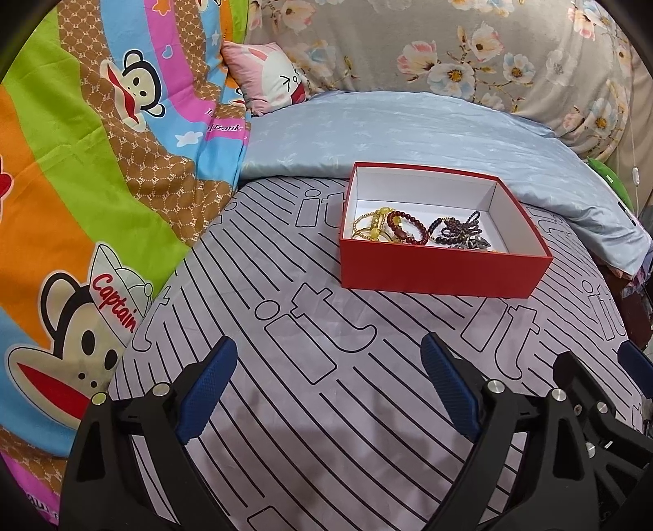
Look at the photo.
Which one is farther, camera-wise: the spot at <500, 394> or the spot at <361, 103>?
the spot at <361, 103>
If I'm looking through this camera, how far away is the spot at <342, 115>? Round it.
66 cm
From where this photo was taken, how far away is the spot at <226, 77>? Round it.
64 cm
dist the spot at <226, 77> to the spot at <500, 394>? Round it.
99 cm
checking depth order, the spot at <507, 181> or the spot at <260, 389> nearer the camera?
the spot at <260, 389>
If I'm looking through this camera, how far away is the spot at <396, 398>? Round it.
18 cm
